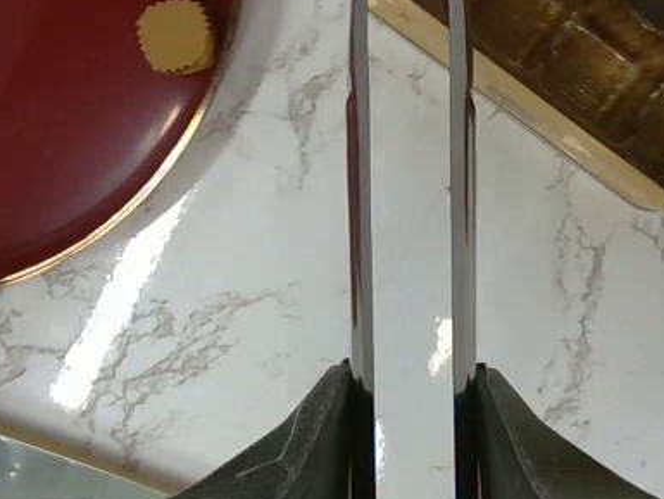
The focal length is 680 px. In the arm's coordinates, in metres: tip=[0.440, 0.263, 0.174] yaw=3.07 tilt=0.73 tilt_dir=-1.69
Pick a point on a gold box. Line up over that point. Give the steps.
Gold box: pixel (564, 56)
Spot straight below the gripper: (402, 287)
Error right in the image ≈ 0.070 m
Error up in the image ≈ 0.099 m
Image right, in the arm's axes = (cos(yaw), sin(yaw)) = (cos(3.07), sin(3.07)) = (-0.997, 0.072)
Image up, in the arm's axes = (-sin(yaw), cos(yaw)) = (-0.072, -0.997)
Move = error right · image right + error up · image up = 0.070 · (-0.997, 0.072) + 0.099 · (-0.072, -0.997) = (-0.077, -0.094) m
Target = tip + move = (0.440, 0.263) + (-0.077, -0.094) = (0.363, 0.169) m
Length of the move = √((-0.077)² + (-0.094)²) = 0.122 m
Lined up already (within 0.02 m)? 0.122 ≥ 0.02, so no
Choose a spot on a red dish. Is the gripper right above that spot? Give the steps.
Red dish: pixel (31, 133)
Spot straight below the gripper: (402, 287)
Error right in the image ≈ -0.156 m
Error up in the image ≈ 0.069 m
Image right, in the arm's axes = (cos(yaw), sin(yaw)) = (cos(3.07), sin(3.07)) = (-0.997, 0.072)
Image up, in the arm's axes = (-sin(yaw), cos(yaw)) = (-0.072, -0.997)
Move = error right · image right + error up · image up = -0.156 · (-0.997, 0.072) + 0.069 · (-0.072, -0.997) = (0.151, -0.080) m
Target = tip + move = (0.440, 0.263) + (0.151, -0.080) = (0.591, 0.183) m
Length of the move = √(0.151² + (-0.080)²) = 0.171 m
Lined up (within 0.02 m)? 0.171 ≥ 0.02, so no
